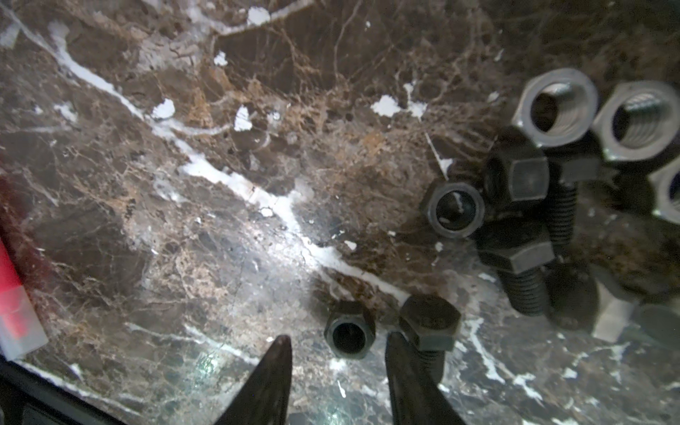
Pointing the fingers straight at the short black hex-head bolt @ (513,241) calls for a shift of 0.061 m to the right and 0.041 m up.
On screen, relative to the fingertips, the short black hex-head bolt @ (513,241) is higher.
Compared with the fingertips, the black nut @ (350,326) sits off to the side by 0.006 m to the right.
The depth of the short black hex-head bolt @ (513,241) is 0.083 m.
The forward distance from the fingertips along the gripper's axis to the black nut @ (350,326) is 0.014 m.
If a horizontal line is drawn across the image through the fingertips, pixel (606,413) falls below it.
